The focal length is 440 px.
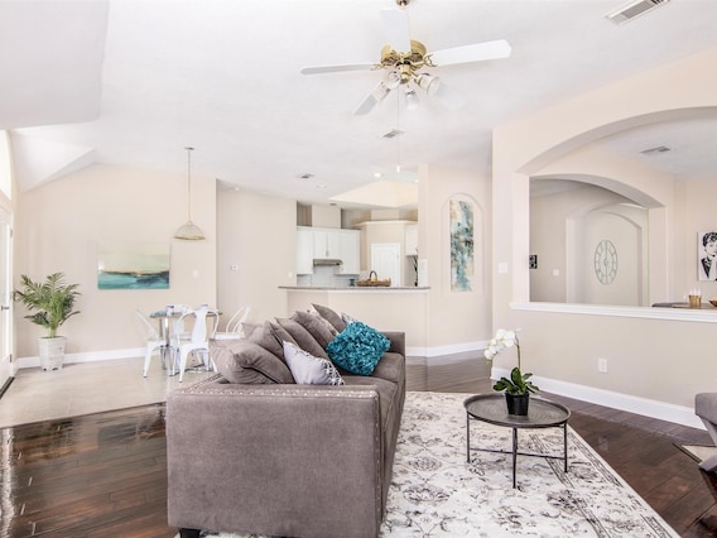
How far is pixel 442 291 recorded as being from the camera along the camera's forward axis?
652 cm

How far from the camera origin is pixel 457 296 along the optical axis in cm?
667

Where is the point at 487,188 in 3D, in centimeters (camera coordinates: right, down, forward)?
(208, -129, 704)

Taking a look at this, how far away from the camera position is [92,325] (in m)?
6.37

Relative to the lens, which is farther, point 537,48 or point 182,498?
point 537,48

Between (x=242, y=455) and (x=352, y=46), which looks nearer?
(x=242, y=455)

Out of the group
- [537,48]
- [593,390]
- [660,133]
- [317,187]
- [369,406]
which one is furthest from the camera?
[317,187]

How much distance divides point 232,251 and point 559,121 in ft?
19.9

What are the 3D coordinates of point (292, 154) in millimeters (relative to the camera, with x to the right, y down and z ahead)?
(-887, -1534, 5957)

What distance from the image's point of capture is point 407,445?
3.03 meters

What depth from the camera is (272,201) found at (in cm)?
885

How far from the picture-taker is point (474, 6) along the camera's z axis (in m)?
2.71

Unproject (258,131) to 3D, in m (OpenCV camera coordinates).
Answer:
(-1.14, -1.55, 5.04)

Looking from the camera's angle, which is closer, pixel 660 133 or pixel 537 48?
pixel 537 48

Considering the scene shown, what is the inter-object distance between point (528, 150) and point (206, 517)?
425 cm

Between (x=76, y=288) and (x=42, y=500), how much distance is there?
463 centimetres

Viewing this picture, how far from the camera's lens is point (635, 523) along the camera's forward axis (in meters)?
2.05

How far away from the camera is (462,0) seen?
2.65m

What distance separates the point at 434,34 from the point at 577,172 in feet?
9.99

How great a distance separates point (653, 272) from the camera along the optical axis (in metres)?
6.74

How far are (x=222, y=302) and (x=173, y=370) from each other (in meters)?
2.96

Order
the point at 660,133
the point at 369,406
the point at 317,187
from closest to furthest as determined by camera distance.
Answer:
the point at 369,406 → the point at 660,133 → the point at 317,187

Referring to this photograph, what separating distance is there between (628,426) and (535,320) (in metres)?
1.42
